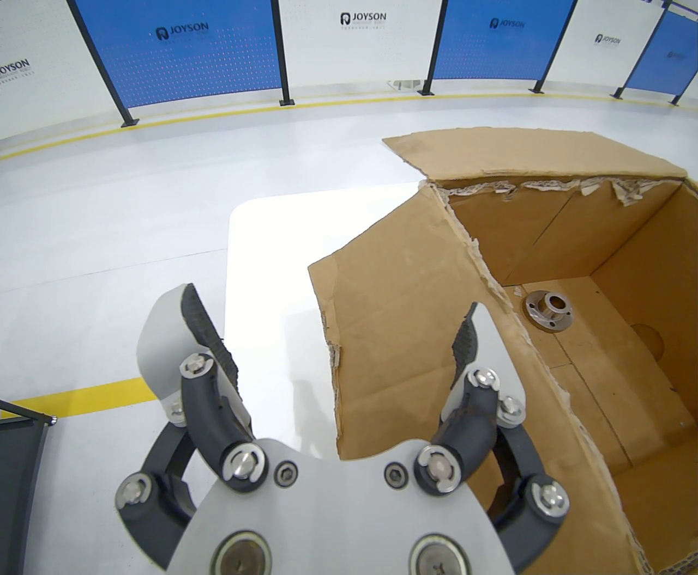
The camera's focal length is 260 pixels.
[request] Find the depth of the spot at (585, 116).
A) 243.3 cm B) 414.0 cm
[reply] A
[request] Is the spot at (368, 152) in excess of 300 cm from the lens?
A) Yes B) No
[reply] B
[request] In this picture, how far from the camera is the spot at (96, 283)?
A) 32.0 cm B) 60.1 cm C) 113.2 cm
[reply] C
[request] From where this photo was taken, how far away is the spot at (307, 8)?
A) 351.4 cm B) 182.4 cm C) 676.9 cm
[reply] B
